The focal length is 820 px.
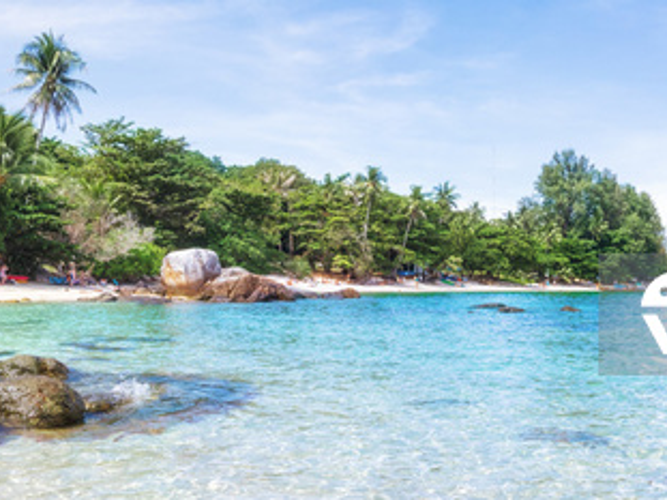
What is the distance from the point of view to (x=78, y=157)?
48.2 m

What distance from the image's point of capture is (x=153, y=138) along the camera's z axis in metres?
44.2

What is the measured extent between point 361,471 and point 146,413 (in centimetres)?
285

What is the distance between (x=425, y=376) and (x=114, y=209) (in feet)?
101

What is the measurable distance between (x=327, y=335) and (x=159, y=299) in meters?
15.4

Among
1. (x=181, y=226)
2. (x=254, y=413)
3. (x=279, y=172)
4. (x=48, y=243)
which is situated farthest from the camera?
(x=279, y=172)

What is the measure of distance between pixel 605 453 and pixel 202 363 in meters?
7.11

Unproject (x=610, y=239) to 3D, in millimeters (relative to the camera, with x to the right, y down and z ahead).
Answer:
(24678, -960, 76200)

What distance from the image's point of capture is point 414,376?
12585 millimetres

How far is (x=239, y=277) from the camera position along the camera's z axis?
3642cm

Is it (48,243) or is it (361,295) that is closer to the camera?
(48,243)

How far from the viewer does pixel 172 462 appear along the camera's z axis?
6.39 m

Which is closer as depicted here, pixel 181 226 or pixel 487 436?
pixel 487 436

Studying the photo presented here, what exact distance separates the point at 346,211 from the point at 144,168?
1622cm

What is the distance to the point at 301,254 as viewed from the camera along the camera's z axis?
60.1m

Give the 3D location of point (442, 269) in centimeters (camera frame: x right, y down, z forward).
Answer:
(814, 146, 6285)

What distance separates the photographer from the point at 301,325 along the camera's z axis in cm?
2328

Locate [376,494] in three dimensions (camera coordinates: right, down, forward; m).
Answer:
(0.29, 1.73, 5.85)

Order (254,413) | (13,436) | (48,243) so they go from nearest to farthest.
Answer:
(13,436) < (254,413) < (48,243)

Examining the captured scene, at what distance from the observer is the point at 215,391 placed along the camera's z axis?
10118 mm

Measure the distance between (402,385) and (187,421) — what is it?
13.9ft

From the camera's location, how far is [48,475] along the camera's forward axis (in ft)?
19.0

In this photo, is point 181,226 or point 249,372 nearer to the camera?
point 249,372
